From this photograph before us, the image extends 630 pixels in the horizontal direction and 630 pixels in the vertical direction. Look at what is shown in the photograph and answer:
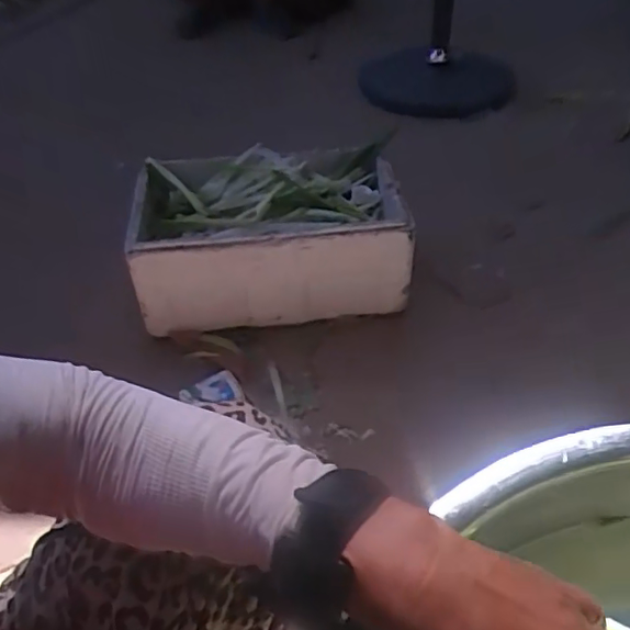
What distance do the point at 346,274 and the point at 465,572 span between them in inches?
33.11

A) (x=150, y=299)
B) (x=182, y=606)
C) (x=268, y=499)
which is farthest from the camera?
(x=150, y=299)

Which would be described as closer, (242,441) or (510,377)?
(242,441)

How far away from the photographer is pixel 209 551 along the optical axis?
308 mm

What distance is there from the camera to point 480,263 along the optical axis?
4.114 ft

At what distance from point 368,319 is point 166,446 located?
33.92 inches

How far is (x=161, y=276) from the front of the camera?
104.5 centimetres

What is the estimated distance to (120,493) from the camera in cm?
30.8

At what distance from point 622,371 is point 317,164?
2.382 ft

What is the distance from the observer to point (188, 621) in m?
0.353

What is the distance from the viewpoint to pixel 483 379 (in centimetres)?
115.3

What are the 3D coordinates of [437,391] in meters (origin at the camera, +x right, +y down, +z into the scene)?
(0.215, 0.134, 1.113)

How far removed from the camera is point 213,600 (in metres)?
0.362

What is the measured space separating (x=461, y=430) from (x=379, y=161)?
54.3 cm

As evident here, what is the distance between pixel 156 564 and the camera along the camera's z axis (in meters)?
0.349

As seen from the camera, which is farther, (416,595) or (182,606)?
(182,606)

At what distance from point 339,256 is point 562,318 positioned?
502mm

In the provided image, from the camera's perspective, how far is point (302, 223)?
1.065 metres

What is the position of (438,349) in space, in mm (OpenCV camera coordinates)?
(224, 63, 1147)

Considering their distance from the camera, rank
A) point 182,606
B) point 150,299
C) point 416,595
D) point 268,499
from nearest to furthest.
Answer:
point 416,595, point 268,499, point 182,606, point 150,299

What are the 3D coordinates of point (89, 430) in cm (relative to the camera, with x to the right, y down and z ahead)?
(-11.1, 5.7, 31.1)

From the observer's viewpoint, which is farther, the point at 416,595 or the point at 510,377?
the point at 510,377

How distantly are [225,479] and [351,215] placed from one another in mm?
901
